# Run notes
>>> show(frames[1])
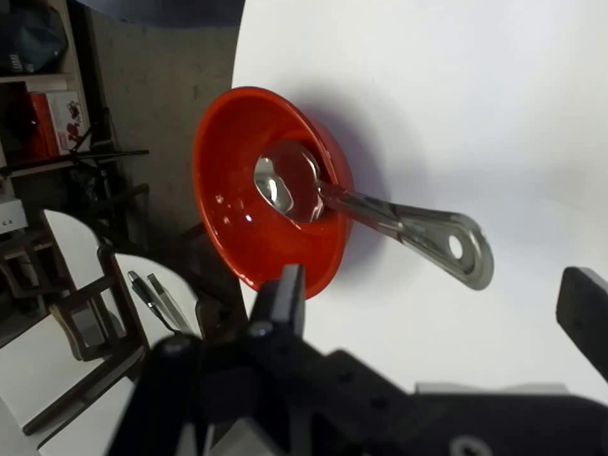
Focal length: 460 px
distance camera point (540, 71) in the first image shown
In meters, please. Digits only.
0.244

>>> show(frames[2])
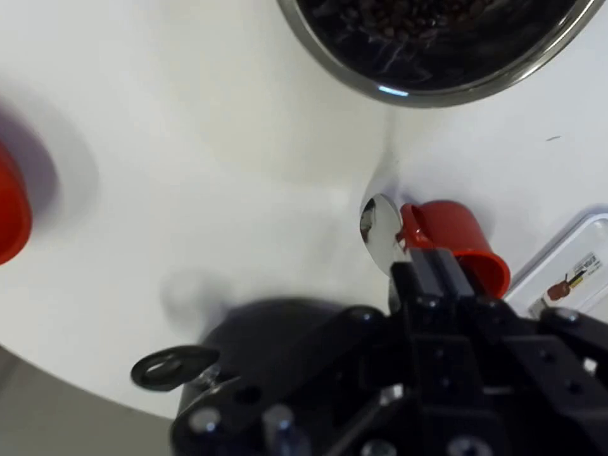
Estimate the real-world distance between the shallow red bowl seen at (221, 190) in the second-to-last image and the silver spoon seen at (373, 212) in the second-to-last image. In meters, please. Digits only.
0.200

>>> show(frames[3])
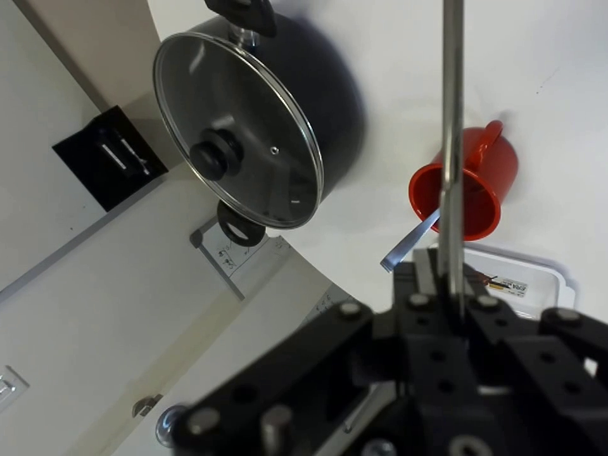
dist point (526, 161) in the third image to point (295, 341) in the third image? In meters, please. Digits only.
0.411

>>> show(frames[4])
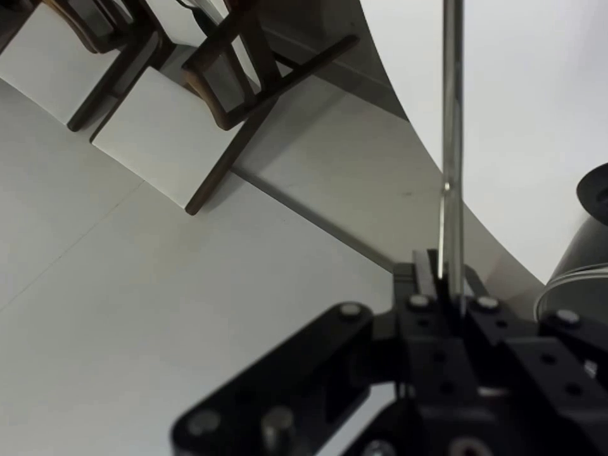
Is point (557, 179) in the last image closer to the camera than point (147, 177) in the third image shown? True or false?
true

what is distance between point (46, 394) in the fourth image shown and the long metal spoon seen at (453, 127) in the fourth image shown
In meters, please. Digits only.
1.352

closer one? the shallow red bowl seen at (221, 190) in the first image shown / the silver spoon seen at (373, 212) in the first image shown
silver spoon

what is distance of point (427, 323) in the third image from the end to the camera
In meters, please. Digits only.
0.117

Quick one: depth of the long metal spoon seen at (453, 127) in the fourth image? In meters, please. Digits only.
0.136

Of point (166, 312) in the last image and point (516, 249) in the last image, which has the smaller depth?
point (516, 249) in the last image

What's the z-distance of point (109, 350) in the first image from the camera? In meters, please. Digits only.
1.478

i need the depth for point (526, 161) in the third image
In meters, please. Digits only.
0.443

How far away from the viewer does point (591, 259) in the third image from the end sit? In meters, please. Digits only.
0.424

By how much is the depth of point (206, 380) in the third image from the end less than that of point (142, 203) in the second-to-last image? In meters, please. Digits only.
0.884

